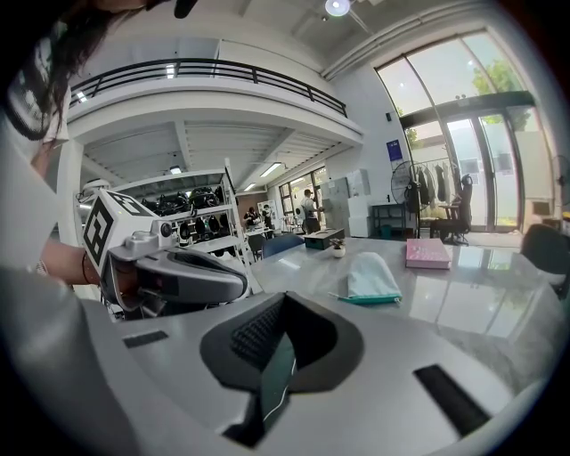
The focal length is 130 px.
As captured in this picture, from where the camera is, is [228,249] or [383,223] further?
[383,223]

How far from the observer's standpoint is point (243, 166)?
3906mm

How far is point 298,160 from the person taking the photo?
4.323 metres

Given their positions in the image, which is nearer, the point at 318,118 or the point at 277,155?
the point at 318,118

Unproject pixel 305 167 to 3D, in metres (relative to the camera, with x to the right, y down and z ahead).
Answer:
(0.683, -1.997, 4.514)

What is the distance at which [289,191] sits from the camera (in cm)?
484.4

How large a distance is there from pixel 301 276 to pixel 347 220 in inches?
129.02

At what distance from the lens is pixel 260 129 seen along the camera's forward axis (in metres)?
2.266

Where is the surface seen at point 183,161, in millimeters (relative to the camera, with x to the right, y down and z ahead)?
(-2353, -1450, 2500)

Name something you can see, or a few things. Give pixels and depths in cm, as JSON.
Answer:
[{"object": "pouch", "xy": [371, 276], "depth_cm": 33.6}]

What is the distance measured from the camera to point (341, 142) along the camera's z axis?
325.2cm

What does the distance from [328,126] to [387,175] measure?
176.6cm

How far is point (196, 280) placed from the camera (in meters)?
0.096

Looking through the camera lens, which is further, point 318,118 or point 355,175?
point 355,175

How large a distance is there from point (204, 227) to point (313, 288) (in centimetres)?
190.7

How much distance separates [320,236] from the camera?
0.782m

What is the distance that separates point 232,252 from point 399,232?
11.352ft

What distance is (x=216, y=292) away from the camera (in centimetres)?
10.3
